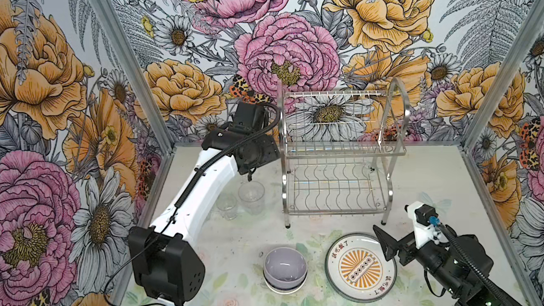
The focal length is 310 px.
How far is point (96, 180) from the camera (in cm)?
85.4
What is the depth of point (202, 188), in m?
0.53
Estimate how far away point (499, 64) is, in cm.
103.6
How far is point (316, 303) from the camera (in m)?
0.85
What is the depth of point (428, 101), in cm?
114.4
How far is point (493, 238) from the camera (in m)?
1.00
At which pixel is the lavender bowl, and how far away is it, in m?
(285, 268), 0.866 m
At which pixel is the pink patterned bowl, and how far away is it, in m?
(291, 291), 0.812 m
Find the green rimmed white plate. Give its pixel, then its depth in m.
(382, 295), 0.837 m
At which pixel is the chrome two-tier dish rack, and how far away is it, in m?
(344, 145), 1.297 m
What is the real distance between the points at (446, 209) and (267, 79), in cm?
74.3
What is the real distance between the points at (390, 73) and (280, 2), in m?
0.42
